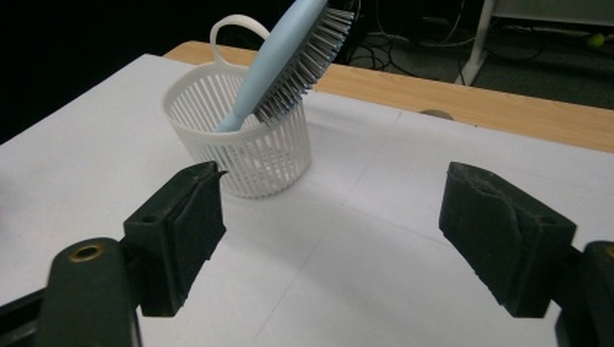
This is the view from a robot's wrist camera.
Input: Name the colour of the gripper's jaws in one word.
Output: Black
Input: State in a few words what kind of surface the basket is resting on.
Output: A white-covered table with a wooden edge
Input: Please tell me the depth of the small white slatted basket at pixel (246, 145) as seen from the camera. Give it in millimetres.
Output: The camera is separated from the small white slatted basket at pixel (246, 145) by 252 millimeters.
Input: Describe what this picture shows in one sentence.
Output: A light blue hairbrush stands in a white slatted basket on a table, with a robot gripper's two black jaws in the foreground.
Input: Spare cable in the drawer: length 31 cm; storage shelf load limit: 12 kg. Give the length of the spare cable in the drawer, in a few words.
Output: 31 cm
